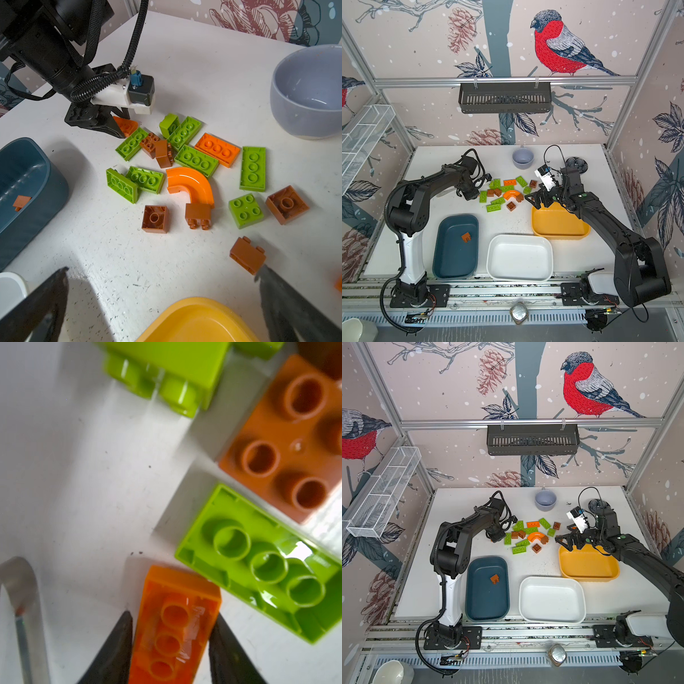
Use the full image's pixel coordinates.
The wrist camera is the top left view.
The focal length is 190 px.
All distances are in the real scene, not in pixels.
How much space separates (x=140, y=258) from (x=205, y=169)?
151mm

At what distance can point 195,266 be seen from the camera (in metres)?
0.24

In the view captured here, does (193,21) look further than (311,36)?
Yes

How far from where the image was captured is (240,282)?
0.23m

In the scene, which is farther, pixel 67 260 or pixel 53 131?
pixel 53 131

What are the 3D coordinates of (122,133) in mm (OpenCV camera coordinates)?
(-92, -66, 356)

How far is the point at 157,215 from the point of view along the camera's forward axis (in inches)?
10.73

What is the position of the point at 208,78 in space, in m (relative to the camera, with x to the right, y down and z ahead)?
(0.079, -0.184, 0.407)

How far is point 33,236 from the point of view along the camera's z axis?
311 millimetres

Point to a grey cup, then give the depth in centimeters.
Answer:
[330, 88], 28.6 centimeters

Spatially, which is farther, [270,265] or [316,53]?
[316,53]

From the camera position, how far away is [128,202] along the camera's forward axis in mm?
310

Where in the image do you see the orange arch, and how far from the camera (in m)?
(190, 187), 0.285 m

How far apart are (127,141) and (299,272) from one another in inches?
12.17

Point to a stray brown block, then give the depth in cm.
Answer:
(246, 254), 21.1 cm

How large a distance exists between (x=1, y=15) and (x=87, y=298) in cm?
31.6

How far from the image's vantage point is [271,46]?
409 mm

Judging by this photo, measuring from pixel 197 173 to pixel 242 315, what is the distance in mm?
164

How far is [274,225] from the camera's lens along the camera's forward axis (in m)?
0.25

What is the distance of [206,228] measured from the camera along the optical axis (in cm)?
25.6
